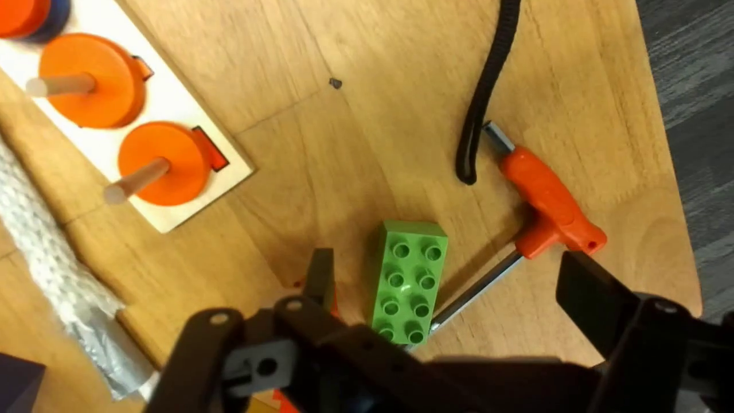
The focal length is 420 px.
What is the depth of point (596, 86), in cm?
20.8
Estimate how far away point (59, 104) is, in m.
0.166
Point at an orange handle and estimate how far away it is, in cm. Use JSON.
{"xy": [564, 227], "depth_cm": 21.2}
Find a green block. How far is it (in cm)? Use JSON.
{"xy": [414, 241], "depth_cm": 20.3}
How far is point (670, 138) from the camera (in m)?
1.196
